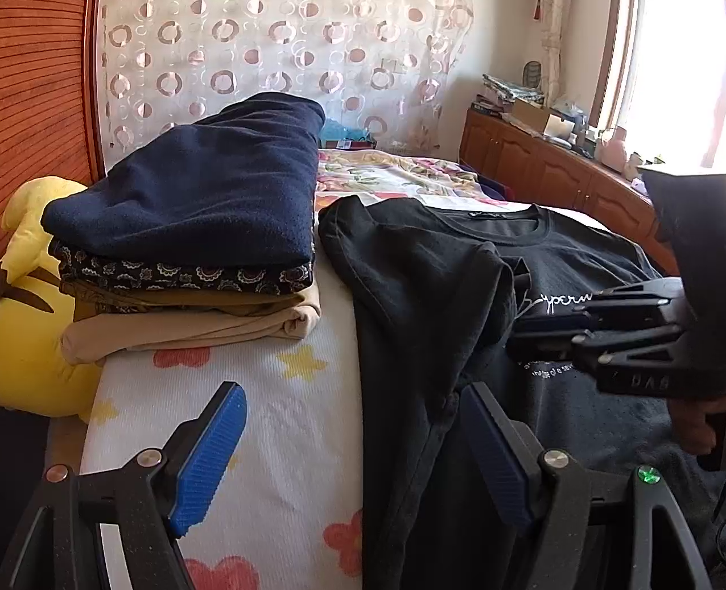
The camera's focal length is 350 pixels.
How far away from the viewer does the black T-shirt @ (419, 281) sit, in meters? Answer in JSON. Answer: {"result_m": 0.267}
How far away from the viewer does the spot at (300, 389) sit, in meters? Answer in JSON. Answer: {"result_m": 0.195}
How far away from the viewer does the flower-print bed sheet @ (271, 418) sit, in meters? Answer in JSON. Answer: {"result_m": 0.177}
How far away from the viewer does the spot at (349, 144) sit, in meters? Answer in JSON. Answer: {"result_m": 1.840}
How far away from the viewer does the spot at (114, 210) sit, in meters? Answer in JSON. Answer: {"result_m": 0.159}
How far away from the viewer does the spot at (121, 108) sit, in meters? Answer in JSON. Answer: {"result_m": 1.473}
